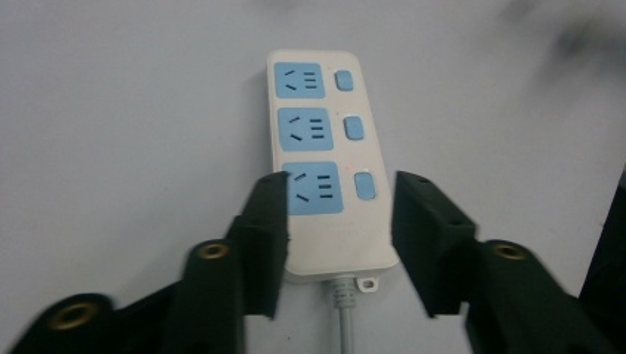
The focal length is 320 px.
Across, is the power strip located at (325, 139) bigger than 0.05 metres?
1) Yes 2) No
1
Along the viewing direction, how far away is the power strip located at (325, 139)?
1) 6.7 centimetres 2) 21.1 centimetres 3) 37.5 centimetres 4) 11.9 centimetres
2
